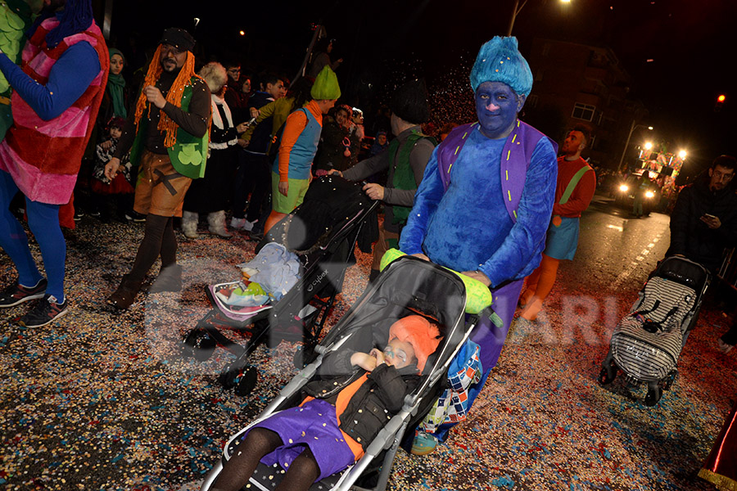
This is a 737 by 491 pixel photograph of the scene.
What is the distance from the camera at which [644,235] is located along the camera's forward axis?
14781mm

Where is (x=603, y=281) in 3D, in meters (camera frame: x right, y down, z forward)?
(4.31, 0.67, 8.16)

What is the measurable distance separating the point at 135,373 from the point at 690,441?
14.3 feet

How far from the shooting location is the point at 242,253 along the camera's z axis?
223 inches

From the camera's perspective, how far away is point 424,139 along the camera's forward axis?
3.45m

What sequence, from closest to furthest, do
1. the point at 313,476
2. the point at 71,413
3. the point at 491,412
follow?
1. the point at 313,476
2. the point at 71,413
3. the point at 491,412

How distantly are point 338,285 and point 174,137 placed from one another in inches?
69.7

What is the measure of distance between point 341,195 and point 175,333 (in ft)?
5.58

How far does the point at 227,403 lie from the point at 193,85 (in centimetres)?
243

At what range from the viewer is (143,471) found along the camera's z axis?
219cm

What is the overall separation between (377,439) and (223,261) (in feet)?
12.6

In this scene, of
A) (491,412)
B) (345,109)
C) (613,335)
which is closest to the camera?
(491,412)

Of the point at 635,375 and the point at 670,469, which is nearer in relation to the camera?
the point at 670,469

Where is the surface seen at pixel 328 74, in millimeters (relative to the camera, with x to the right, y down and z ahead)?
(-359, -1545, 4035)

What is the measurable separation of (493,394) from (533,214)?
6.80 feet

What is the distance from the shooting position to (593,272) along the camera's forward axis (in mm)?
8617

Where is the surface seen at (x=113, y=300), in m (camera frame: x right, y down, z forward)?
(-2.07, 0.45, 3.62)

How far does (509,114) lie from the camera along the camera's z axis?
7.63 feet

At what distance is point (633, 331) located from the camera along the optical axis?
4.19 m

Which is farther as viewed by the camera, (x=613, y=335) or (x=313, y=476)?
(x=613, y=335)

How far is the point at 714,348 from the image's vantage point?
6043mm

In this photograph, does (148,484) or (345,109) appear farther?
(345,109)

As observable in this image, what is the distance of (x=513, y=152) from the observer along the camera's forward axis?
2316mm
